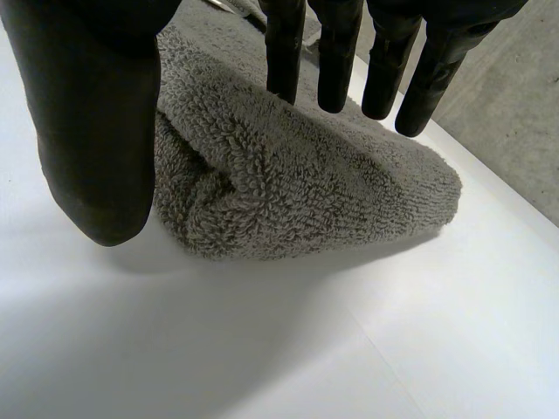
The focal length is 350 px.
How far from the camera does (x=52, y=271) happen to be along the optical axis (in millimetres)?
149

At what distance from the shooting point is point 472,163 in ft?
1.78

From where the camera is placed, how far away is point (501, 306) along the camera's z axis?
27.8 cm

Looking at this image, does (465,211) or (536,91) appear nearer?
(465,211)

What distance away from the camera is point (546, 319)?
297mm

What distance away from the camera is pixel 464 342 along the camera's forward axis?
0.750ft

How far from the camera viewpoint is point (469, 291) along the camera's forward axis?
27.1 cm

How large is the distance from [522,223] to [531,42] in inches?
11.74

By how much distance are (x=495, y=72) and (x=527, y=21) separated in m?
0.08

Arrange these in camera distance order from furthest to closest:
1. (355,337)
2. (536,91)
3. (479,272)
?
1. (536,91)
2. (479,272)
3. (355,337)

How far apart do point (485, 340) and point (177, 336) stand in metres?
0.21

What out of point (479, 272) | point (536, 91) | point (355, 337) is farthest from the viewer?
point (536, 91)

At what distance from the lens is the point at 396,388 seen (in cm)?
18.5

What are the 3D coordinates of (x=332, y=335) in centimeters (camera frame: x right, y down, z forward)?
(3.0, 7.0, 18.7)

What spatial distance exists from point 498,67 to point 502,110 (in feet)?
0.23

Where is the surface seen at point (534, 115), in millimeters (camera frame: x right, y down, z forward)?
(402, -142, 532)

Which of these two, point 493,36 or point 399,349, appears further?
point 493,36

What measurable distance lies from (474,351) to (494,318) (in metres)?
0.05

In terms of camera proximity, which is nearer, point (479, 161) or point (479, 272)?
point (479, 272)

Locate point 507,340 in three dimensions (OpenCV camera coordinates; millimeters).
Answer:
(170, 98, 251)

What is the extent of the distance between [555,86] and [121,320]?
2.123 ft

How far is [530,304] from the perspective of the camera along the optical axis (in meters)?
0.30

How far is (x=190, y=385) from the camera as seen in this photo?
144 millimetres
